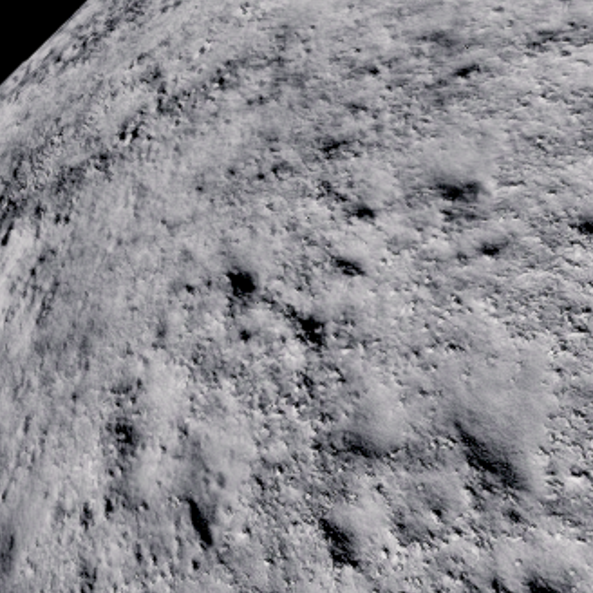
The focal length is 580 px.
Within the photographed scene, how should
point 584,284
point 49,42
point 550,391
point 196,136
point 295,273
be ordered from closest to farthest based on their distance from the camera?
point 550,391, point 584,284, point 295,273, point 196,136, point 49,42

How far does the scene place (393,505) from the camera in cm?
619

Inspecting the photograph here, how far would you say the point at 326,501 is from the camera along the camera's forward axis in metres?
6.78

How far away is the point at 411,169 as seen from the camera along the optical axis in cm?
935

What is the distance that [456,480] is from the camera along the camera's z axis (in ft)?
19.3

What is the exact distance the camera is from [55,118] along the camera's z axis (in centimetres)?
2870

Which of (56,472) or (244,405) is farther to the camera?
(56,472)

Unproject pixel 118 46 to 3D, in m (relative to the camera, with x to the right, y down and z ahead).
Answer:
(-8.18, -11.88, 30.35)

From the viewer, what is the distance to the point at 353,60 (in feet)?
41.9

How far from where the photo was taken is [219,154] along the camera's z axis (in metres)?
14.2

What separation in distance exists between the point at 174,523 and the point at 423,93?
811cm

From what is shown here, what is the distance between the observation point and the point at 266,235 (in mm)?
10906

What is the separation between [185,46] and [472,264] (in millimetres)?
17583

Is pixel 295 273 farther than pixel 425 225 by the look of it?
Yes

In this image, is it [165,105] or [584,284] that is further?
[165,105]

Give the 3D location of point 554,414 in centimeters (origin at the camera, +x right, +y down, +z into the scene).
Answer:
(269, 124, 562)

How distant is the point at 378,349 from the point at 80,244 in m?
11.0

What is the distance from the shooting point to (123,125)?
2048 cm

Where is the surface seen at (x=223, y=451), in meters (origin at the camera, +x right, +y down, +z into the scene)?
(-0.98, 2.21, 8.35)

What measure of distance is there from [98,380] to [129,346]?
32.9 inches

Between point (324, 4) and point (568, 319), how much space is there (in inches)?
490

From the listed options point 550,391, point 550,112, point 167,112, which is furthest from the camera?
point 167,112

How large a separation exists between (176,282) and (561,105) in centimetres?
765
